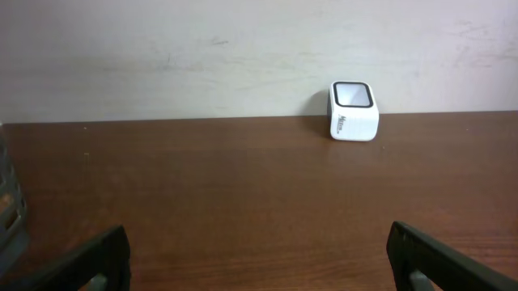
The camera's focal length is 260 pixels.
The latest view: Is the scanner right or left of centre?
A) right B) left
A) right
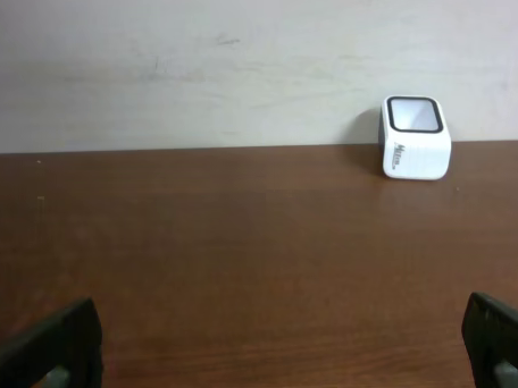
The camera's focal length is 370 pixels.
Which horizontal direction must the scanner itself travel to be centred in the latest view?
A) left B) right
A) left
